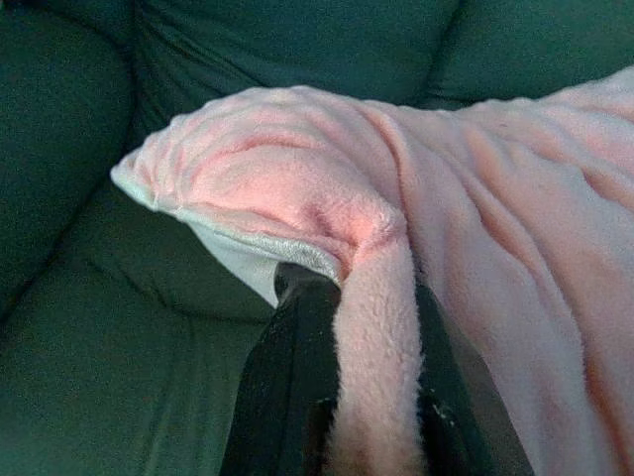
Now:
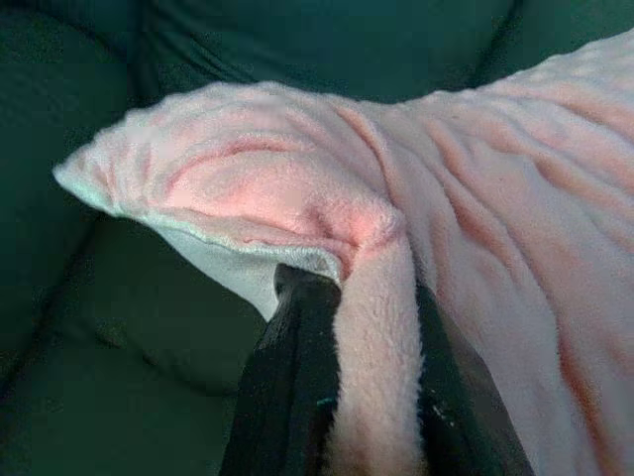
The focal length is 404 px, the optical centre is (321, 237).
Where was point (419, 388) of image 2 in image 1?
on the gripper
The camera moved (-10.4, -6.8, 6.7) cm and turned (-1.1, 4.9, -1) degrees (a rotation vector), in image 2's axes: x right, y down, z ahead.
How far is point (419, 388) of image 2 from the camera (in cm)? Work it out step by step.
In image 1: it moves with the camera, so can't triangulate
Depth by eye ≈ 5.8 cm
